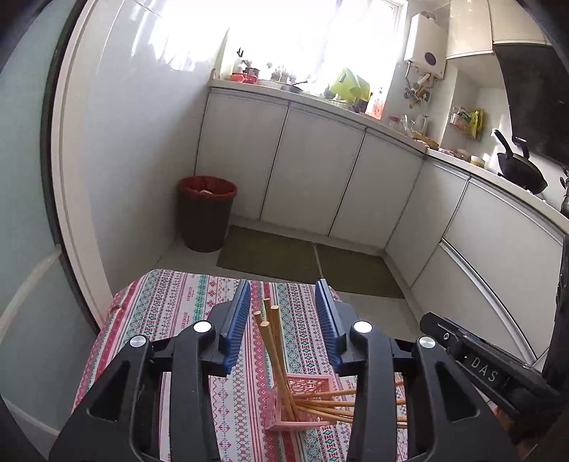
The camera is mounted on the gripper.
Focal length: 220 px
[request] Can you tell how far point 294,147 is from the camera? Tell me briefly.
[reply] Somewhere near 1003 millimeters.
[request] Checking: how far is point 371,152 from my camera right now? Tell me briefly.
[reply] Roughly 1011 millimeters.
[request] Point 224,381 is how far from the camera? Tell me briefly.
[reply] 290 millimeters, roughly.
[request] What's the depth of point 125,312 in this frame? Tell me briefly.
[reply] Roughly 326 millimeters.
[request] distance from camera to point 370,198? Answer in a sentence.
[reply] Point 370,198 sits about 1136 millimeters away.
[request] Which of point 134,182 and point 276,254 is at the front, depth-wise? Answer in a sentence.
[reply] Point 134,182 is closer.
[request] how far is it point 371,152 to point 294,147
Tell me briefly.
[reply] Best guess: 401 millimeters.
